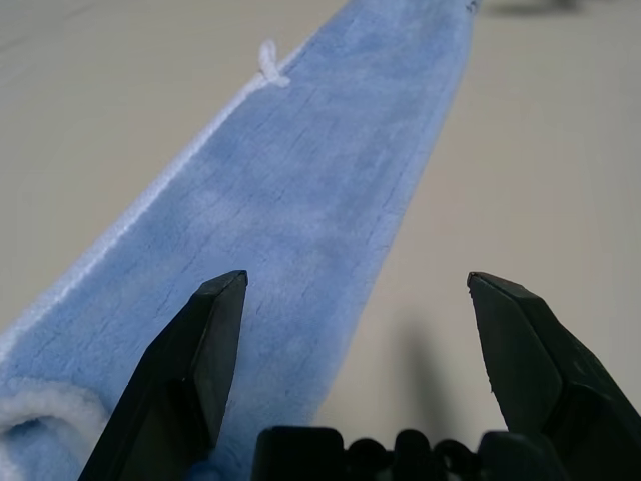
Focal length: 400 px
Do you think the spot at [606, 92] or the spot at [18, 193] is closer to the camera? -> The spot at [18, 193].
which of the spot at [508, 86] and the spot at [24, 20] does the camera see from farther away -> The spot at [24, 20].
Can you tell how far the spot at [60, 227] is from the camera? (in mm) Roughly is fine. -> 199 millimeters.
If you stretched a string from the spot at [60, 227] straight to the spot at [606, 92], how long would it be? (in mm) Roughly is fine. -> 361 millimeters.
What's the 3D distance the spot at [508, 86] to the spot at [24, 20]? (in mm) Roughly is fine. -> 404 millimeters.
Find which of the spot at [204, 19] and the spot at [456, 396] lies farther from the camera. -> The spot at [204, 19].
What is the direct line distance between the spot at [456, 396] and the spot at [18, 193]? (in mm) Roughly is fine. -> 243 millimeters.
